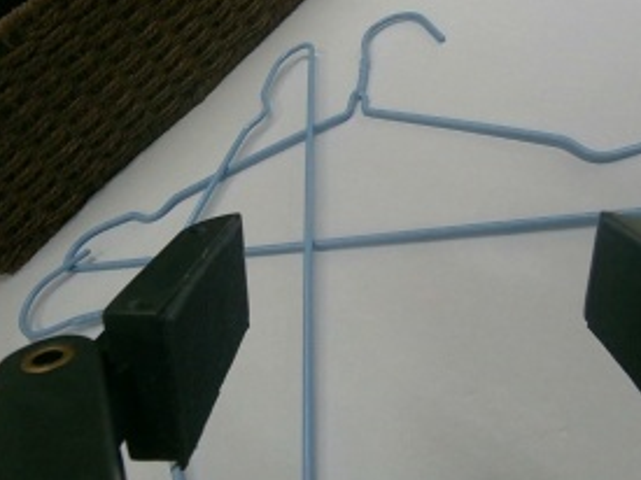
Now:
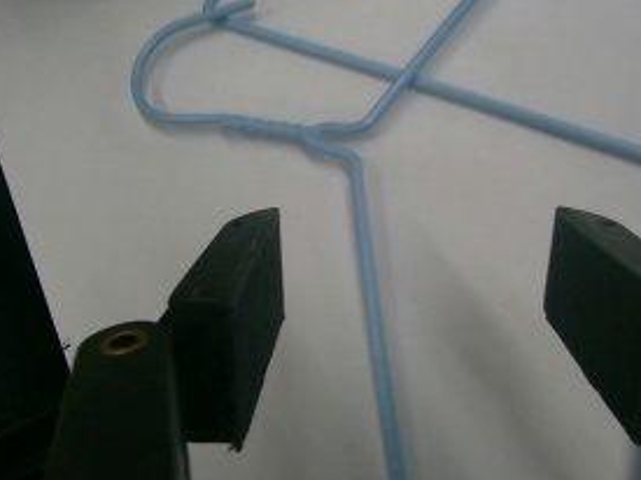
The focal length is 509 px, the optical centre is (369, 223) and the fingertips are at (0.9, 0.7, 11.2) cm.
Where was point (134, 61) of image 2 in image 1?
[23, 311]
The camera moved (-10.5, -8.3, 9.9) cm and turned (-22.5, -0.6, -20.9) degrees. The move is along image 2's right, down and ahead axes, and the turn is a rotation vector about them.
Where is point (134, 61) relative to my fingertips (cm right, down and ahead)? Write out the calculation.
Same point in image 1: (23, 311)
Lens distortion: small
With the camera's turn undone = (23, 311) rotated by (22.5, 0.6, 20.9) degrees = (39, -24)
Parallax in x = 39 - 134 = -95 px
Pixels from centre = 39 - 369 = -330 px
Depth = (focal length × move right - pixels from centre × move ahead) / parallax = (509 × (-10.5) - (-330) × 9.9) / (-95) = (-5344.5 - (-3267)) / (-95) = -2077.5 / (-95) = 21.9 cm
Right of the camera = (x - centre x) × depth / focal length = (134 - 369) × 21.9 / 509 = -10.1 cm
Down from the camera = (y - centre y) × depth / focal length = (61 - 223) × 21.9 / 509 = -7.0 cm
From the fingertips = (right, down, depth) - fingertips = (-10.1, -7.0, 21.9) - (0.9, 0.7, 11.2) = (-11.0, -7.7, 10.7) cm
Between the fingers? no
